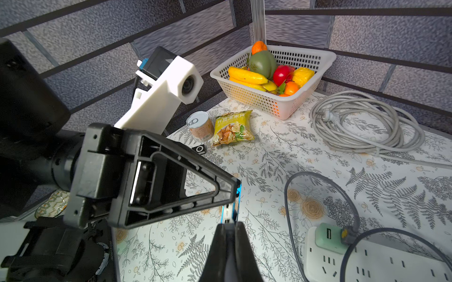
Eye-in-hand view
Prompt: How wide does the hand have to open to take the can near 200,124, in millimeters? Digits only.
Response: 72

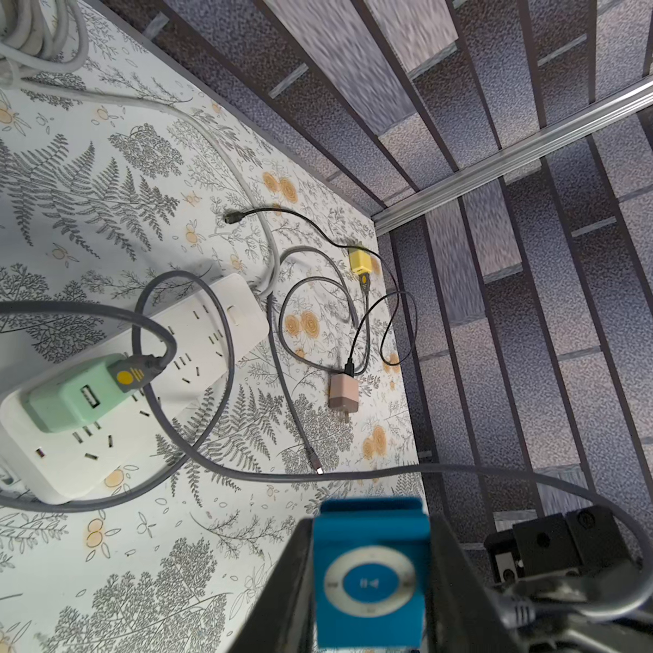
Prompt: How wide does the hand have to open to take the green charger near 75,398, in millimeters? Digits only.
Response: 30

